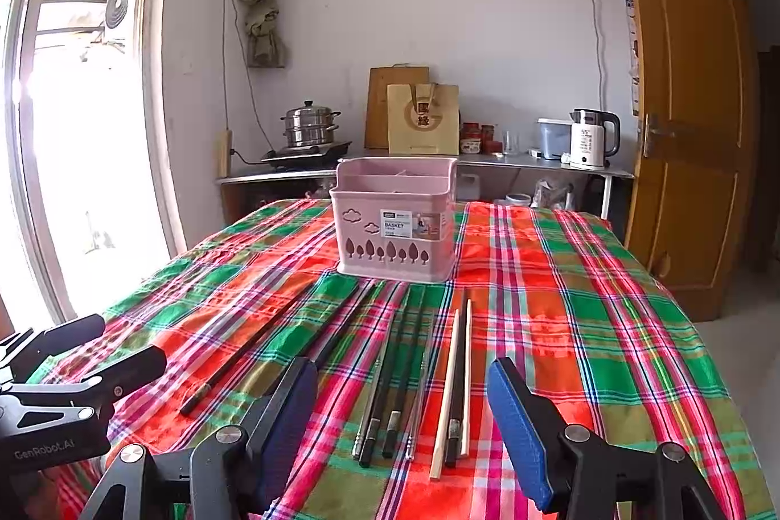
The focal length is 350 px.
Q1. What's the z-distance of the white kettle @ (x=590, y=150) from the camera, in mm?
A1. 1145 mm.

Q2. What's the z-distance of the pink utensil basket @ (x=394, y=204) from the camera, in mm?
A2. 400 mm.

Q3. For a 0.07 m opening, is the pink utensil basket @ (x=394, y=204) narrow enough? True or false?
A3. False.

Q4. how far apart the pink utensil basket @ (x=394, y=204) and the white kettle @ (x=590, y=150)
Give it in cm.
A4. About 112 cm.

